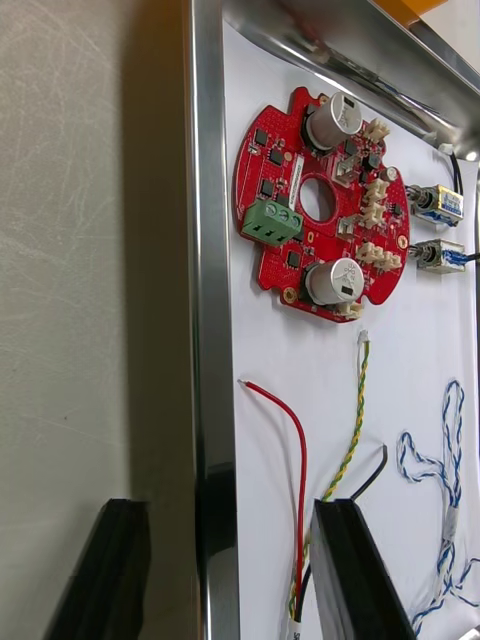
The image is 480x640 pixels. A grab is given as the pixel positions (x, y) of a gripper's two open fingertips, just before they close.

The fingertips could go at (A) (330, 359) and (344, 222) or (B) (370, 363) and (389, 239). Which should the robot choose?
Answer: A

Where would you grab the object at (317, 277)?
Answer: [[319, 335], [344, 239]]

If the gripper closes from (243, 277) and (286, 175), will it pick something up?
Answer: Yes

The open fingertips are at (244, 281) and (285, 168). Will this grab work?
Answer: Yes

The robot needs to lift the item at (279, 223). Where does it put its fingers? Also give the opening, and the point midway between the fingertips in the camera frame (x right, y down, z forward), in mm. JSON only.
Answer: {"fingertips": [[249, 267], [283, 186]], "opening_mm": 34, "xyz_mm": [13, -34, 141]}

